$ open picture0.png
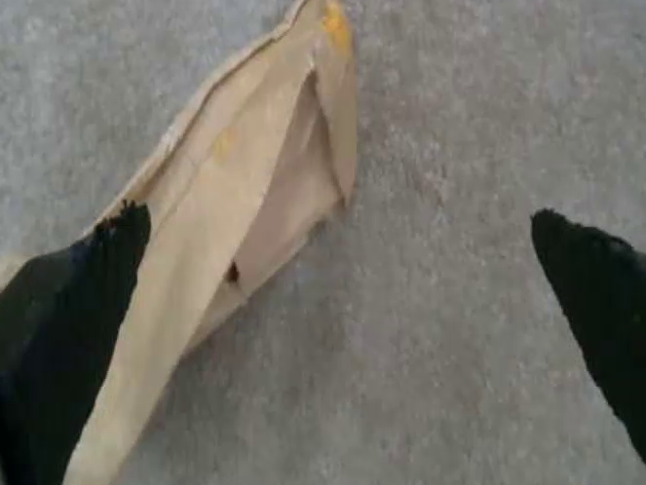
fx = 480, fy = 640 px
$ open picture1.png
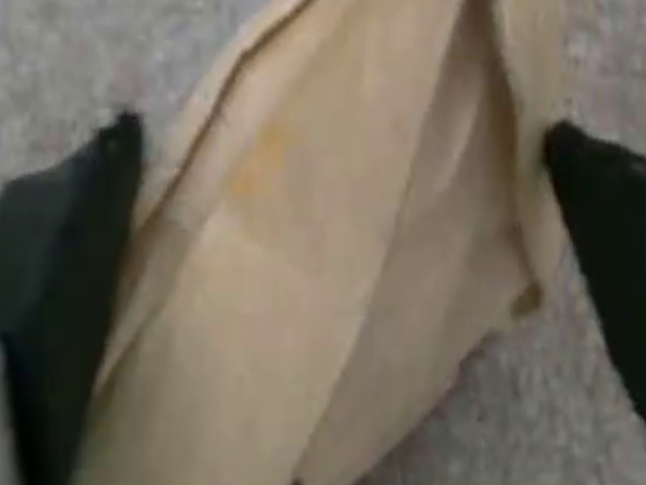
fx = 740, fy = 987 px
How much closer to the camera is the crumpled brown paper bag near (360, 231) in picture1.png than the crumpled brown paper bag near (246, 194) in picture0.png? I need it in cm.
3.5 centimetres.
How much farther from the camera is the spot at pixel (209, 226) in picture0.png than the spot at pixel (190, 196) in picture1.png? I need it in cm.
2.8 centimetres.
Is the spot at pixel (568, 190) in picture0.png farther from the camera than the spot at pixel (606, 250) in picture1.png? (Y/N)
Y.
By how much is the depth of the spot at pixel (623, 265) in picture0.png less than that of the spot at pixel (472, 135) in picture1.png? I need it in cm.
3.3 centimetres.
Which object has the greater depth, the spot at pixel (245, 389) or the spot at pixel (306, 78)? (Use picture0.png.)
The spot at pixel (245, 389).
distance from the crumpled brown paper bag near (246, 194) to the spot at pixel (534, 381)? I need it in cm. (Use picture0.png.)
15.7 centimetres.
